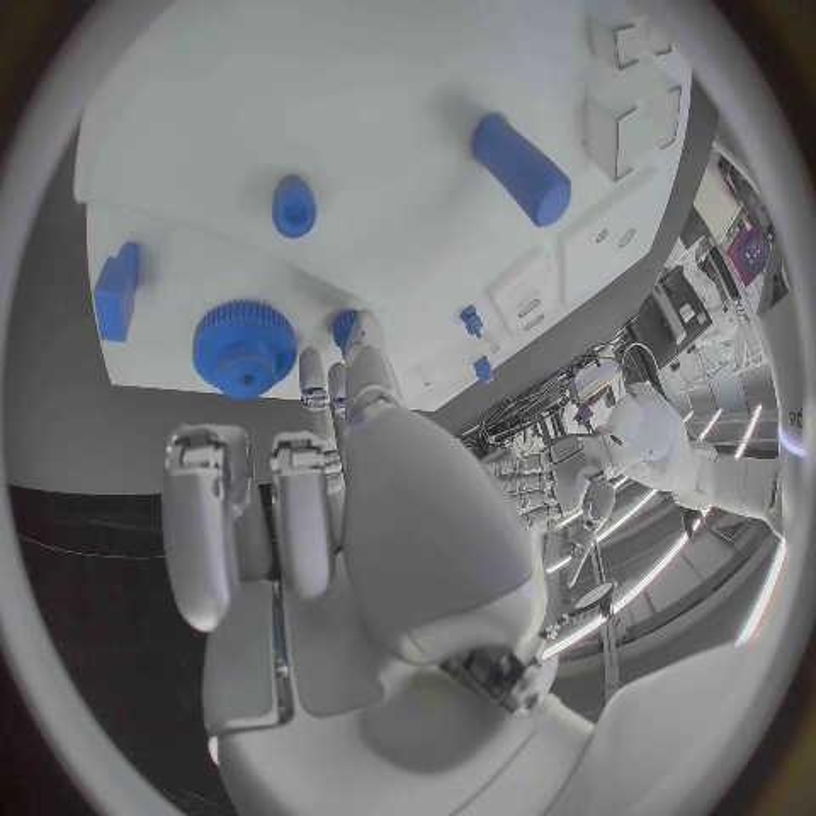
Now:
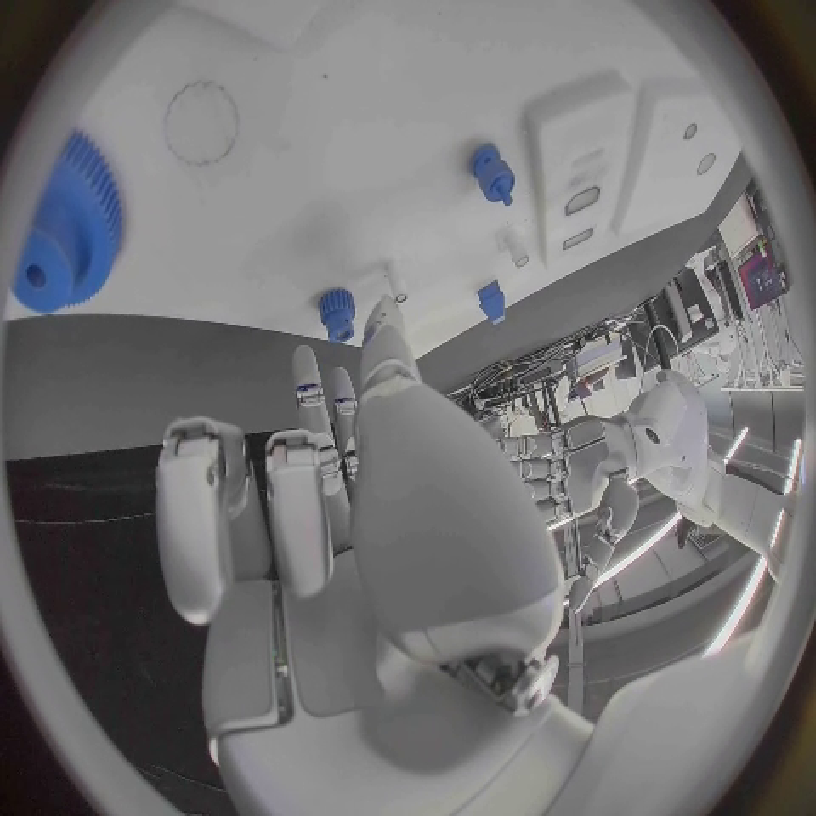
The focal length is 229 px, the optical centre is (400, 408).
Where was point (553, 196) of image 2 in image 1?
[508, 314]
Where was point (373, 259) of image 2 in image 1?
[410, 364]
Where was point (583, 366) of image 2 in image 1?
[582, 390]
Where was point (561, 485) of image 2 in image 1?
[552, 492]
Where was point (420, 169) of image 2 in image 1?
[435, 324]
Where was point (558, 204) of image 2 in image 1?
[513, 316]
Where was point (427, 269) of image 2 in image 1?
[439, 362]
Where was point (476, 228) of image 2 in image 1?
[466, 337]
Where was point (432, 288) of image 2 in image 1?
[443, 369]
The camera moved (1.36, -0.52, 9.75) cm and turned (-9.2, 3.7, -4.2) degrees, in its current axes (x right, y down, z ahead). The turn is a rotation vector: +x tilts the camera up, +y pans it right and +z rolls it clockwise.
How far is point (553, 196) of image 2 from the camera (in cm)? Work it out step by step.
Same point in image 1: (508, 314)
Lens distortion: too large to triangulate
Depth by eye ≈ 8.0 cm
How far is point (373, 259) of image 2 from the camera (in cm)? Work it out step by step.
Same point in image 1: (410, 364)
Lens distortion: too large to triangulate
Depth by eye ≈ 11.0 cm
